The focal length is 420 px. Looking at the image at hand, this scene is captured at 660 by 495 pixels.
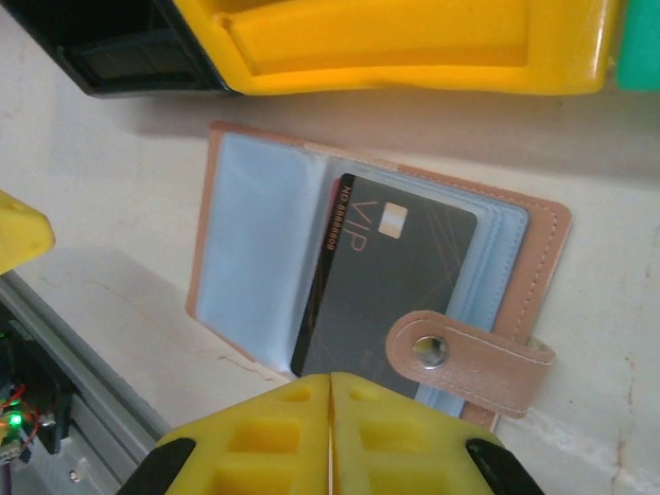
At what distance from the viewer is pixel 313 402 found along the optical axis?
7.6 cm

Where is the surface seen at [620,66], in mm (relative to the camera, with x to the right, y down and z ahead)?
(58, -36, 83)

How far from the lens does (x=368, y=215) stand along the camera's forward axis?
148 millimetres

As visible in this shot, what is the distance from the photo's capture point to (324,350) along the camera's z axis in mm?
163

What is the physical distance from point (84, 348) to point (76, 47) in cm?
21.9

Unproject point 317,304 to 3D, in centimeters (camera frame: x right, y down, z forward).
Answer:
(-0.5, 2.2, 16.4)

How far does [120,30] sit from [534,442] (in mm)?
265

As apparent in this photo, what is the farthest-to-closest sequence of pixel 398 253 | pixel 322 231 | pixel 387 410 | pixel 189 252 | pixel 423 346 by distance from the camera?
pixel 189 252 > pixel 322 231 > pixel 398 253 > pixel 423 346 > pixel 387 410

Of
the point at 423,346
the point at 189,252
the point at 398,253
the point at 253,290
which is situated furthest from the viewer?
the point at 189,252

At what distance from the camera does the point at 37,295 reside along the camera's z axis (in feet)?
1.200

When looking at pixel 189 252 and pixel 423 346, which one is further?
pixel 189 252

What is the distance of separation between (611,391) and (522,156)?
0.072 meters

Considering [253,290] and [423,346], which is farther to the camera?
[253,290]

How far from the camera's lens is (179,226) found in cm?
23.1

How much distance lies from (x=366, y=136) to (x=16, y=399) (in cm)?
40.4

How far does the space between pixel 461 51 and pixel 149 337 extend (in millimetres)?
237

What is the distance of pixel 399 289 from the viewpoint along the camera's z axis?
142 millimetres

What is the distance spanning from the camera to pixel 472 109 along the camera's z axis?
0.134 metres

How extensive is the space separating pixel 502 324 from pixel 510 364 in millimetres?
18

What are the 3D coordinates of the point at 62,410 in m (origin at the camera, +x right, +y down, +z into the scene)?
(-0.217, 0.132, 0.332)

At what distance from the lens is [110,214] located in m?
0.277

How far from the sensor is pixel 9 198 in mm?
169

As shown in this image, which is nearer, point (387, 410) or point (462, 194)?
point (387, 410)
